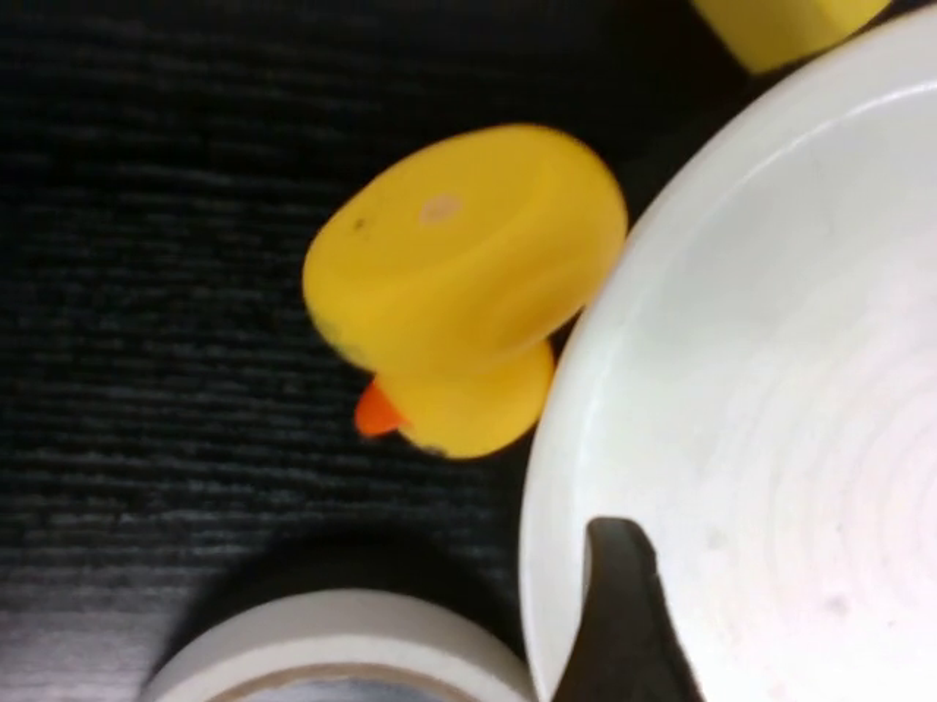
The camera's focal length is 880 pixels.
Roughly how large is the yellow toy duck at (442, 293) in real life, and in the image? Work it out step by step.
True size ≈ 6.1 cm
Edge pixels: (372, 435), (526, 126)
Apparent size = sqrt((526 - 372)^2 + (435 - 126)^2) = 345 px
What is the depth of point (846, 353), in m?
0.178
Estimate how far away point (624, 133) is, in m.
0.170
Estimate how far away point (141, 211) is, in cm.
16.6
